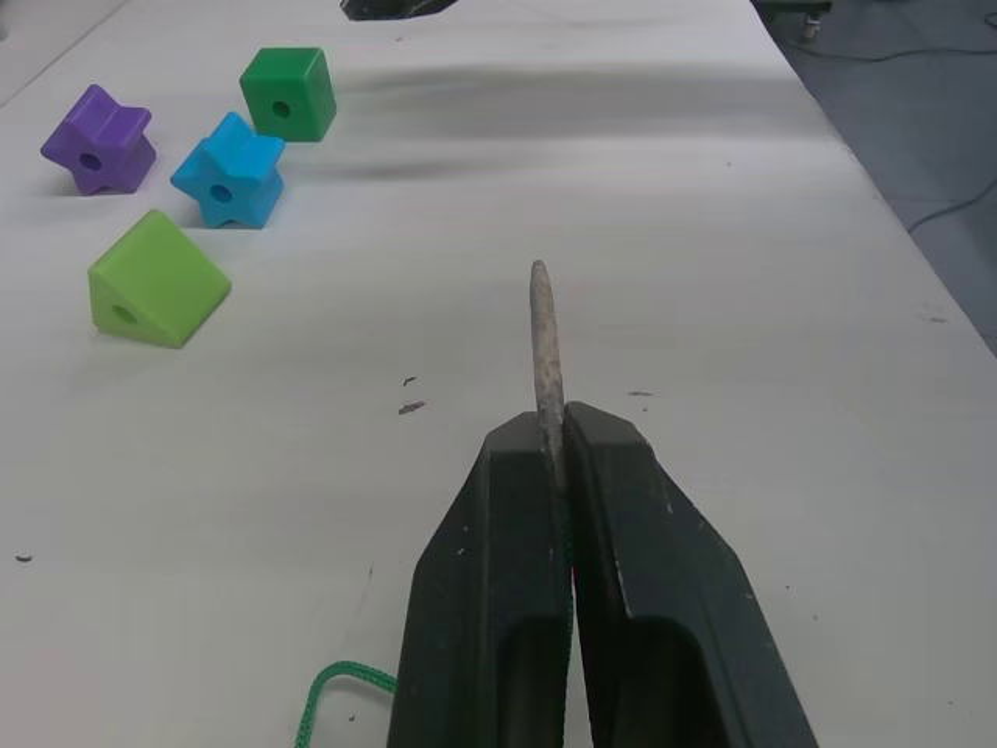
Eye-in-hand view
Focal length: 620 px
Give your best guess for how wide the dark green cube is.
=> 3.8 centimetres, roughly.
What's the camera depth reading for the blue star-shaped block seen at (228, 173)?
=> It's about 20.9 centimetres away.
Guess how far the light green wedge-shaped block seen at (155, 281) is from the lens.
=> 18.2 centimetres from the camera.
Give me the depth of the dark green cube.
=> Around 25.1 centimetres.
